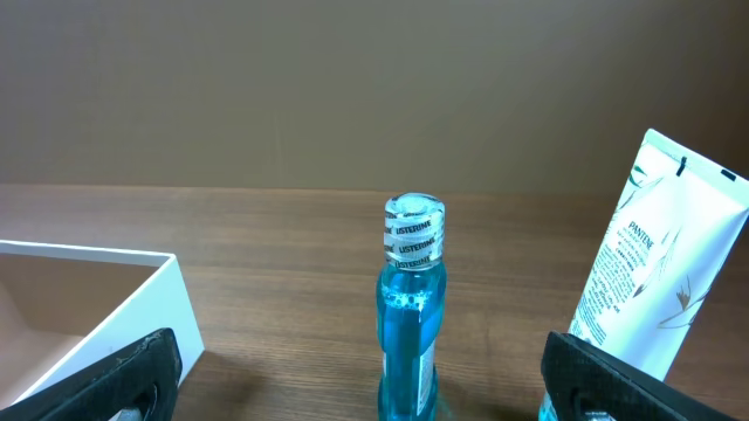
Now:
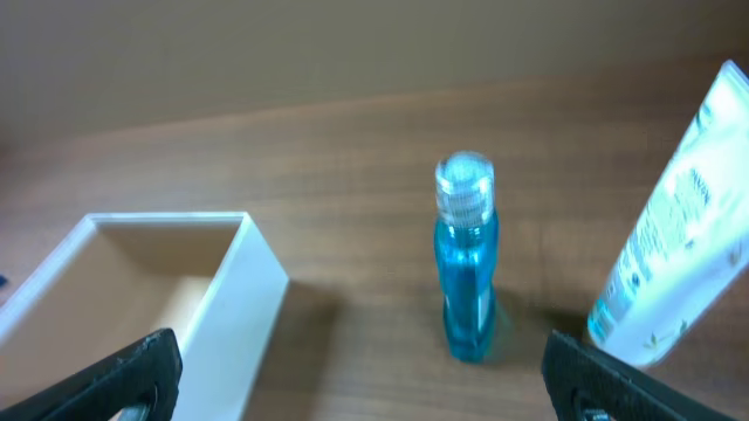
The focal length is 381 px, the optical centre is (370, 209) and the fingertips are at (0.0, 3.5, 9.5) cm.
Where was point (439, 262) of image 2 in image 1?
[380, 307]
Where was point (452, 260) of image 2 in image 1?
[394, 303]
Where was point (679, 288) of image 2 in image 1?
[637, 340]
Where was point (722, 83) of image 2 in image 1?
[647, 145]
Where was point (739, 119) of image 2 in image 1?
[666, 170]
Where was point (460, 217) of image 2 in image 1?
[408, 252]
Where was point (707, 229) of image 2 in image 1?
[653, 271]
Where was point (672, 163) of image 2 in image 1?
[611, 223]
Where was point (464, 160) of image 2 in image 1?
[415, 197]
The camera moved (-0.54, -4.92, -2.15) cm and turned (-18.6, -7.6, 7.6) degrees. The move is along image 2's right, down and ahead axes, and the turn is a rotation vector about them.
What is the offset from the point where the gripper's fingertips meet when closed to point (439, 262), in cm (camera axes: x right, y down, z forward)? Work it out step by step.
Match in image 1: (380, 307)
Lens distortion: small
With the camera's turn undone = (380, 307) rotated by (18.6, 7.6, -7.6) degrees = (435, 176)
Disparity in y = 176 − 262 = -86 px
Pixels from centre = 176 − 209 = -33 px
Depth = (focal length × move down − pixels from centre × move ahead) / disparity = (381 × (-4.92) − (-33) × (-2.15)) / (-86) = (-1874.52 − 70.95) / (-86) = -1945.47 / (-86) = 22.6 cm
Right of the camera = (x − centre x) × depth / focal length = (439 − 370) × 22.6 / 381 = 4.1 cm
Down from the camera = (y − centre y) × depth / focal length = (262 − 209) × 22.6 / 381 = 3.1 cm
Offset = (right, down, depth) − fingertips = (4.1, 3.1, 22.6) − (0.0, 3.5, 9.5) = (4.1, -0.4, 13.1) cm
Would the fingertips close on that exact spot? no
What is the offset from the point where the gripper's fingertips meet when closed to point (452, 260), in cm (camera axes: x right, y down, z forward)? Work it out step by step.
Match in image 1: (394, 303)
Lens distortion: small
With the camera's turn undone = (394, 303) rotated by (18.6, 7.6, -7.6) degrees = (449, 171)
Disparity in y = 171 − 260 = -89 px
Pixels from centre = 171 − 209 = -38 px
Depth = (focal length × move down − pixels from centre × move ahead) / disparity = (381 × (-4.92) − (-38) × (-2.15)) / (-89) = (-1874.52 − 81.7) / (-89) = -1956.22 / (-89) = 22.0 cm
Right of the camera = (x − centre x) × depth / focal length = (452 − 370) × 22.0 / 381 = 4.7 cm
Down from the camera = (y − centre y) × depth / focal length = (260 − 209) × 22.0 / 381 = 2.9 cm
Offset = (right, down, depth) − fingertips = (4.7, 2.9, 22.0) − (0.0, 3.5, 9.5) = (4.7, -0.6, 12.5) cm
Would the fingertips close on that exact spot? no
